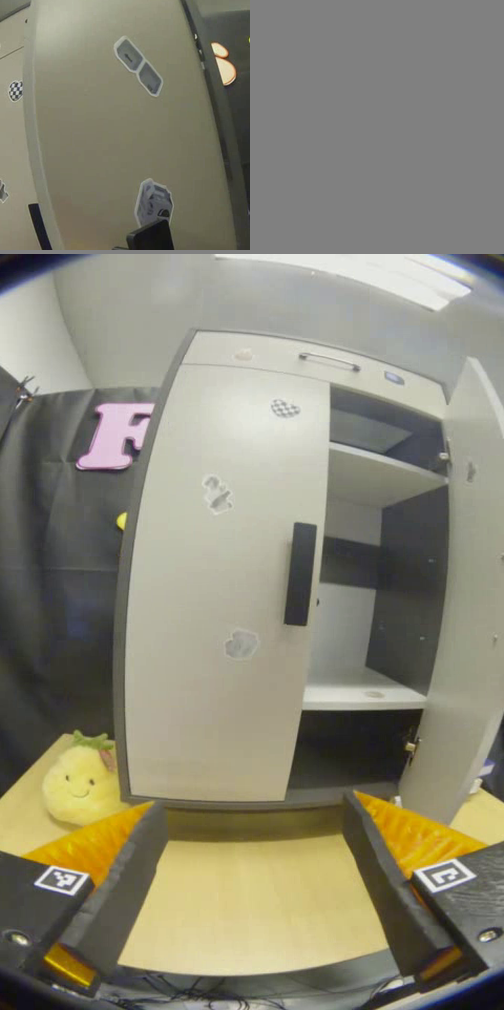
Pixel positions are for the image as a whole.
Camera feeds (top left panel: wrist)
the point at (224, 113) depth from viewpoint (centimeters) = 29.7
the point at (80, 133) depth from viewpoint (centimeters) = 16.3
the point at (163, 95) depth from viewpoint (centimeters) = 24.1
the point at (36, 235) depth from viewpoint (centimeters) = 36.1
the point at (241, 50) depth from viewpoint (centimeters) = 88.2
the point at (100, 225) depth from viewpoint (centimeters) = 14.6
